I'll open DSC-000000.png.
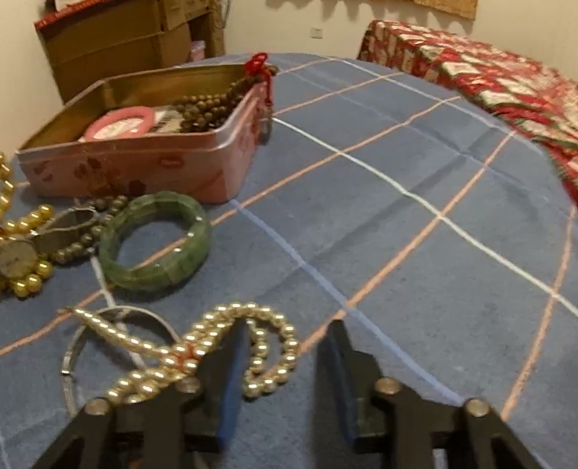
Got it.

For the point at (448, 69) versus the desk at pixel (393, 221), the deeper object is the point at (448, 69).
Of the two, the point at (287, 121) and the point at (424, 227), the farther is the point at (287, 121).
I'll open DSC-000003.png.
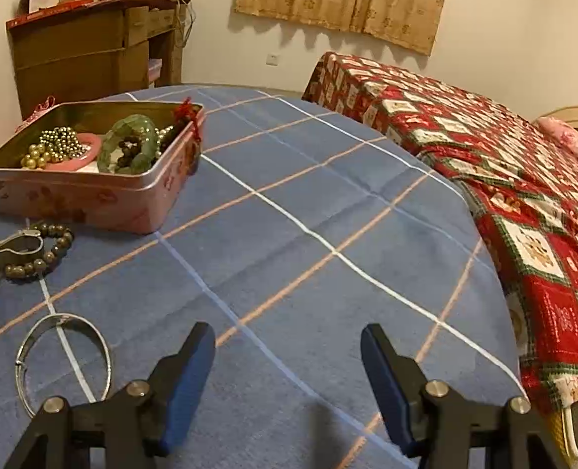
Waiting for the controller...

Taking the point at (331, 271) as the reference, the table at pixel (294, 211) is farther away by 4.3 centimetres.
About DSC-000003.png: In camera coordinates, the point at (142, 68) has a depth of 116.1 centimetres.
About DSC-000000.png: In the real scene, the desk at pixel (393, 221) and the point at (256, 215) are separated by 8.2 centimetres, point to point.
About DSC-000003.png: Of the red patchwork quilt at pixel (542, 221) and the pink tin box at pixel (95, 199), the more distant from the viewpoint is the red patchwork quilt.
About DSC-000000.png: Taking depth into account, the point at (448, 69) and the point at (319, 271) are 65.1 centimetres apart.
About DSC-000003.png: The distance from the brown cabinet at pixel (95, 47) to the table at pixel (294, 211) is 122.2 centimetres.
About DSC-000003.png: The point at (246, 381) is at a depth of 14.1 centimetres.
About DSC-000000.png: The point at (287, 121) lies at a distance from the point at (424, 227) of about 15.9 centimetres.
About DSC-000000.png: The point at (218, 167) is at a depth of 17.0 centimetres.
